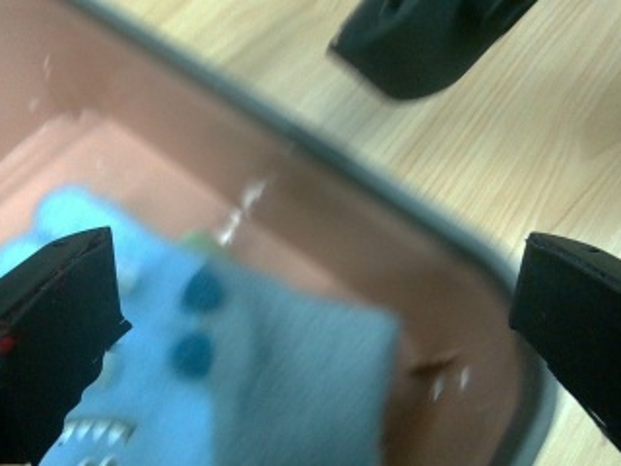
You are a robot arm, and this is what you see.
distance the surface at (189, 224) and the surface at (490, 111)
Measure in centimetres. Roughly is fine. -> ~18 centimetres
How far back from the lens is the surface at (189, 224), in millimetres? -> ~214 millimetres
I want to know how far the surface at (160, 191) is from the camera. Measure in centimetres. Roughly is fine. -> ~22 centimetres
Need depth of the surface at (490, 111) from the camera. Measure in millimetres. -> ~253 millimetres
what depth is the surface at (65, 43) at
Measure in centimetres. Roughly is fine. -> ~19 centimetres
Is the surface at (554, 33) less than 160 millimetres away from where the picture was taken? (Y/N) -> N
